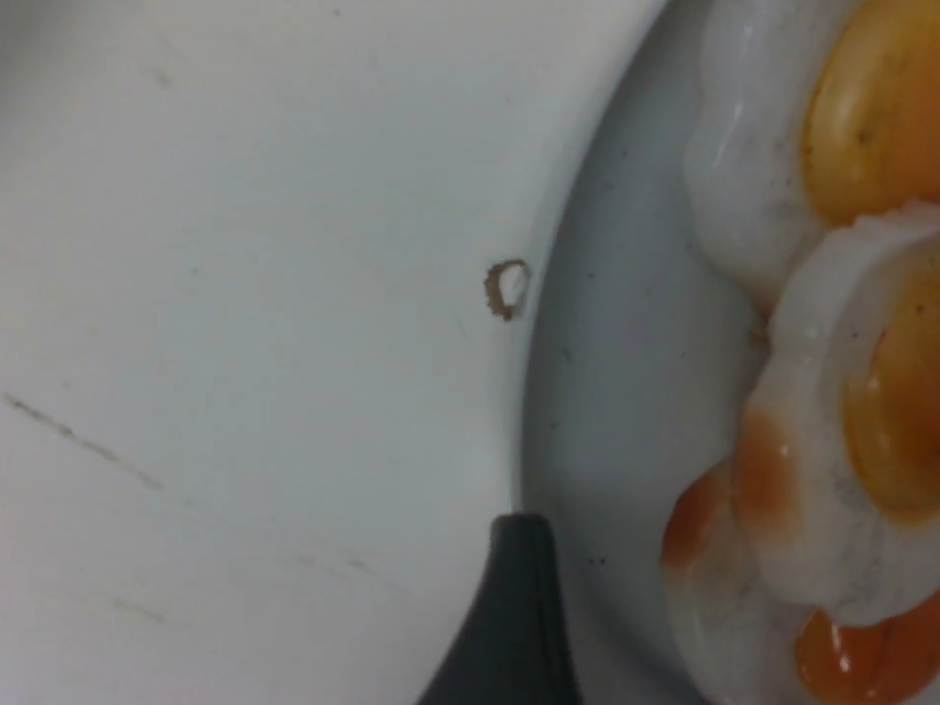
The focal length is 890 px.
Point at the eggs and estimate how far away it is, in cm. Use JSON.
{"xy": [881, 410], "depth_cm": 13.4}
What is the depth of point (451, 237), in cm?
12.9
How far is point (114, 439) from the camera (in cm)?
11.9
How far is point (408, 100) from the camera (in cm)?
12.3
